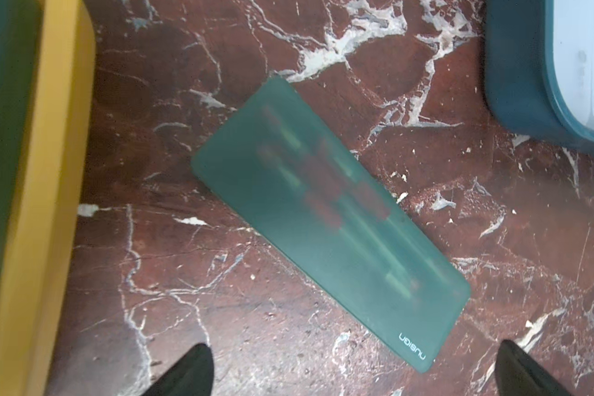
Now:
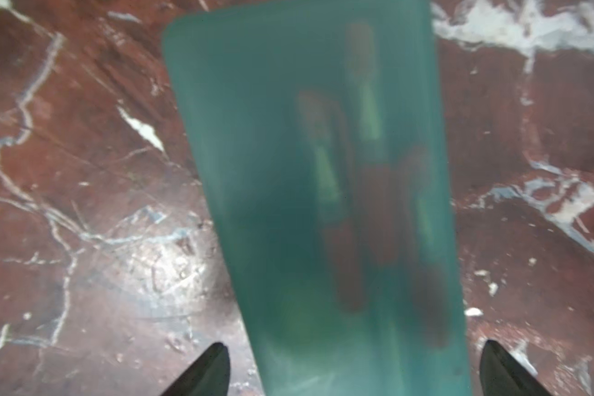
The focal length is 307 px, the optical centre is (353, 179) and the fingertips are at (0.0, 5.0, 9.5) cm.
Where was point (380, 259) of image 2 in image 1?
[335, 195]
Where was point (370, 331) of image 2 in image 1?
[353, 230]
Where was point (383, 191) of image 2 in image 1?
[317, 166]
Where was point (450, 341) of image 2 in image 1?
[390, 209]
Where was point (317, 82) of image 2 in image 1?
[261, 141]
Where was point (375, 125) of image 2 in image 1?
[296, 141]
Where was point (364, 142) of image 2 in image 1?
[296, 151]
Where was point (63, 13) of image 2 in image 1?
[124, 193]
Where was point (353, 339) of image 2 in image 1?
[347, 239]
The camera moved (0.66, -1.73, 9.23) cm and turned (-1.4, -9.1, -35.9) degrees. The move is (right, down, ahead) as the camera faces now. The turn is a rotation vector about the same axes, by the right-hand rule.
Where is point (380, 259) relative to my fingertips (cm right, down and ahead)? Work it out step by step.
In image 1: (335, 195)
Lens distortion: small
With the camera's turn undone = (335, 195) rotated by (1.4, 9.1, 35.9) degrees = (377, 189)
Disparity in y = 189 - 259 = -70 px
Pixels from centre = 189 - 179 = 10 px
Depth = (focal length * move down - pixels from centre * move ahead) / disparity = (307 * (-1.73) - 10 * 9.23) / (-70) = (-531.11 - 92.3) / (-70) = -623.41 / (-70) = 8.9 cm
Right of the camera = (x - centre x) * depth / focal length = (380 - 353) * 8.9 / 307 = 0.8 cm
Down from the camera = (y - centre y) * depth / focal length = (259 - 179) * 8.9 / 307 = 2.3 cm
From the fingertips = (right, down, depth) - fingertips = (0.8, 2.3, 8.9) - (0.0, 5.0, 9.5) = (0.8, -2.7, -0.6) cm
Between the fingers? no
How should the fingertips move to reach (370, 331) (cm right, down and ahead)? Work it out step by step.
In image 1: (353, 230)
Lens distortion: small
With the camera's turn undone = (353, 230) rotated by (1.4, 9.1, 35.9) degrees = (371, 228)
Disparity in y = 228 - 331 = -103 px
Pixels from centre = 228 - 179 = 49 px
Depth = (focal length * move down - pixels from centre * move ahead) / disparity = (307 * (-1.73) - 49 * 9.23) / (-103) = (-531.11 - 452.27) / (-103) = -983.38 / (-103) = 9.5 cm
Right of the camera ≈ 0.5 cm
Down from the camera ≈ 4.4 cm
From the fingertips = (right, down, depth) - fingertips = (0.5, 4.4, 9.5) - (0.0, 5.0, 9.5) = (0.5, -0.6, 0.0) cm
Between the fingers? yes
